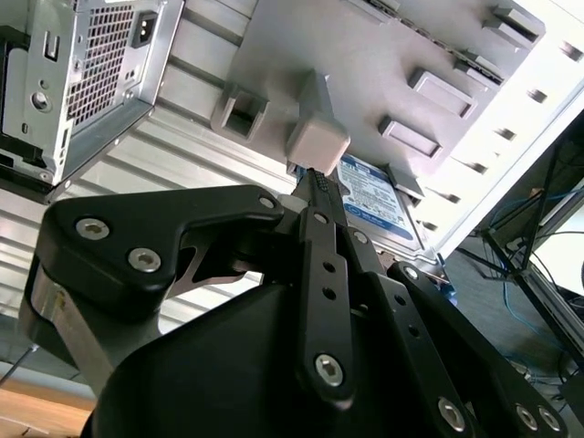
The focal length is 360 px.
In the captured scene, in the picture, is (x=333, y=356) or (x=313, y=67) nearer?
(x=333, y=356)

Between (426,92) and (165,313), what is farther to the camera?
(165,313)

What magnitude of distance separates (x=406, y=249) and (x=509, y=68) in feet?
0.636

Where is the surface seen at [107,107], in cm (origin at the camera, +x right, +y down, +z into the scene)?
(-13.3, -7.9, 25.8)

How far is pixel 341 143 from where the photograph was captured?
19.8cm

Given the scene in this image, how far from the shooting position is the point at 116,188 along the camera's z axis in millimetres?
381

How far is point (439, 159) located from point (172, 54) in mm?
264

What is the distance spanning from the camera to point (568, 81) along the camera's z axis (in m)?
0.316

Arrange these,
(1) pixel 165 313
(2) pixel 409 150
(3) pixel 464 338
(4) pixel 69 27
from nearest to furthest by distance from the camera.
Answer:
1. (3) pixel 464 338
2. (4) pixel 69 27
3. (2) pixel 409 150
4. (1) pixel 165 313

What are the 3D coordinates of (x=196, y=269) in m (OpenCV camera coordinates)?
(-0.027, 0.015, 0.102)

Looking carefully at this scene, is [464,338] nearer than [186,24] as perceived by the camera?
Yes

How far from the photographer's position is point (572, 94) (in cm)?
32.2

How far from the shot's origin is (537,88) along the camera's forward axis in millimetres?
320

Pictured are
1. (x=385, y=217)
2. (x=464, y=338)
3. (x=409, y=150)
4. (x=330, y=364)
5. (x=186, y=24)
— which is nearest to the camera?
(x=330, y=364)

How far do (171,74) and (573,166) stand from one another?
4.571ft

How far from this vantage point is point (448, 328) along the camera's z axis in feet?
0.324

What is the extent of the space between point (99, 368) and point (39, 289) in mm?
26

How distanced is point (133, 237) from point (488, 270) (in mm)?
1649

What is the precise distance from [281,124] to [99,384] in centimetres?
29.4

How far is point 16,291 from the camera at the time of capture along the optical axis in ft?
1.507

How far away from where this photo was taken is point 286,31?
0.964 feet

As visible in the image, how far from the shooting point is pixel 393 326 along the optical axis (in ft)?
0.271

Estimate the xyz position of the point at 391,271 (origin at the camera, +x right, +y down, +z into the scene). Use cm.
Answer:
(3.3, 1.8, 11.8)
